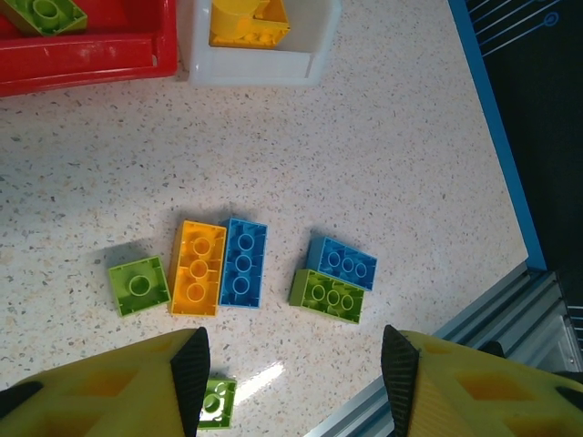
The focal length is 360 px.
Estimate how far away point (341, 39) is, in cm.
38.8
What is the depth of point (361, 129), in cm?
38.3
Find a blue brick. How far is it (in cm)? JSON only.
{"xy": [331, 257], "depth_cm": 31.5}
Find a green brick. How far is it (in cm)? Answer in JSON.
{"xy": [321, 293], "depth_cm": 29.9}
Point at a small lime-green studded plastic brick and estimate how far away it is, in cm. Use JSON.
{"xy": [138, 282], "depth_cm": 22.6}
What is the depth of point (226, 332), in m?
0.270
